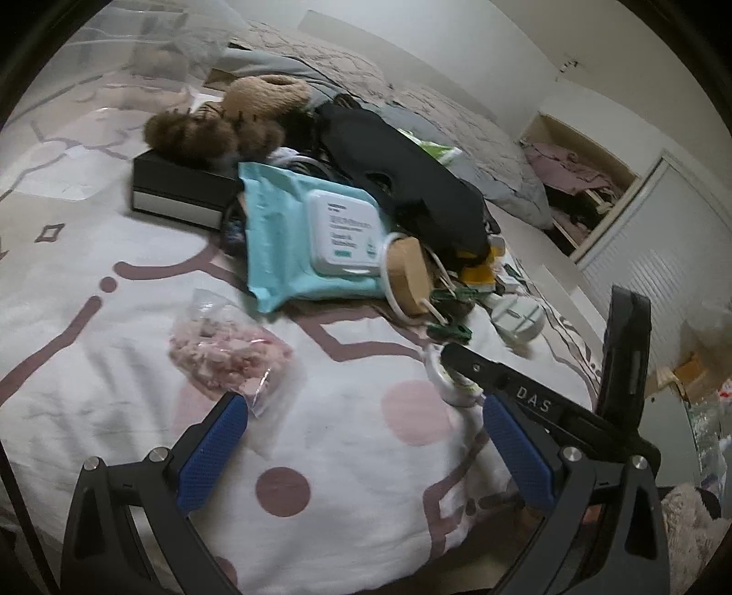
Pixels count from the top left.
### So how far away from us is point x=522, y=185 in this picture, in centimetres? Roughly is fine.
Looks like 102 centimetres.

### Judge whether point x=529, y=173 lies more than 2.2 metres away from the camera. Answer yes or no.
no

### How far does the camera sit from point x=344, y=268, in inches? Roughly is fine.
Estimated at 8 inches.

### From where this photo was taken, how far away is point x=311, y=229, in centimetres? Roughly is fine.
Roughly 18 centimetres.

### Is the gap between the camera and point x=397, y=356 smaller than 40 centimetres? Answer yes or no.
yes

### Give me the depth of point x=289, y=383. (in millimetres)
Roughly 141 millimetres from the viewpoint.

